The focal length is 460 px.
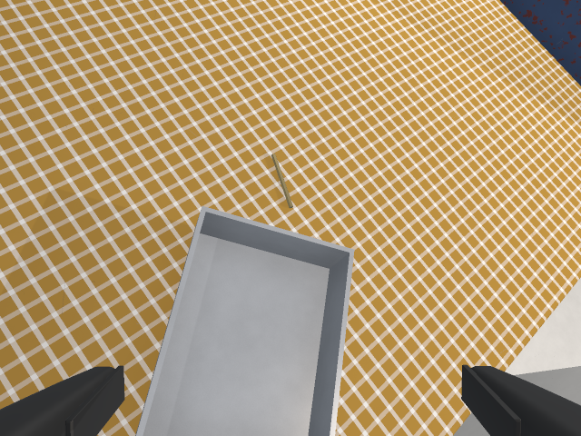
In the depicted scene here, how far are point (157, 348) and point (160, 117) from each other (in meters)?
0.24

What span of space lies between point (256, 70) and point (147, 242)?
25.5 cm

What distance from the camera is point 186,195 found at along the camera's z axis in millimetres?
458

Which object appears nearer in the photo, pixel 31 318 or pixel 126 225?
pixel 31 318

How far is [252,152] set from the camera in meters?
0.50

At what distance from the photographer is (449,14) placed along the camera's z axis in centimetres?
71.9

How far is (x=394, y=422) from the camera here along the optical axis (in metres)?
0.43

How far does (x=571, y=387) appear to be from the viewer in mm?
1002

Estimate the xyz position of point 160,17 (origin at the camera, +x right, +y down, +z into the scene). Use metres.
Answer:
(-0.154, -0.237, 0.540)

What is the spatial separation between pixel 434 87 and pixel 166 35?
0.36m

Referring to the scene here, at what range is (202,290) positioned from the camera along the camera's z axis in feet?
1.38

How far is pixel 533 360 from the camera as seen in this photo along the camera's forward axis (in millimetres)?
1425

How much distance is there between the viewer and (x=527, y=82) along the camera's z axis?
0.71 meters

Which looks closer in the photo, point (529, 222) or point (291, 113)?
point (291, 113)

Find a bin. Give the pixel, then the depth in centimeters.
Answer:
[252,334], 41.9 centimeters

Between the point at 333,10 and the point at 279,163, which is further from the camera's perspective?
the point at 333,10

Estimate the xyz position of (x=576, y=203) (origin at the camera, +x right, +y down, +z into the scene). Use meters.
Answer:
(0.397, -0.021, 0.632)

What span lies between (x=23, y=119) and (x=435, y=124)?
48.3cm
